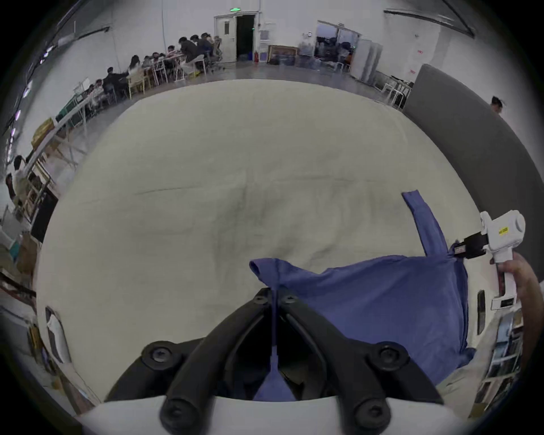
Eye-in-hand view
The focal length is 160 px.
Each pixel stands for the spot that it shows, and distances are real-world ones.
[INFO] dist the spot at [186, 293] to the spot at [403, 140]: 89 centimeters
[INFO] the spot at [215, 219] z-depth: 26 centimeters
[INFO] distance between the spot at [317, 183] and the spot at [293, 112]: 34 centimeters
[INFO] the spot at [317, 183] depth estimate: 31 centimeters
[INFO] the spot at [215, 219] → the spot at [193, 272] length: 9 centimeters
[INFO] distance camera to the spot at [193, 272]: 21 centimeters
